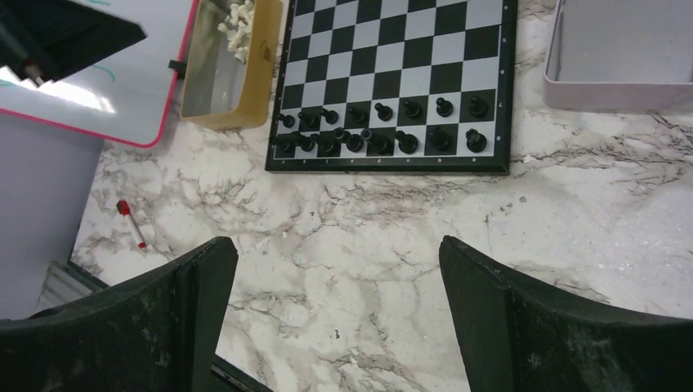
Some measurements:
State whether the board located at <386, 52> appears left or right of the gripper.
Answer: right
I want to know how far the board located at <386, 52> is from the camera.
Answer: 38.8cm
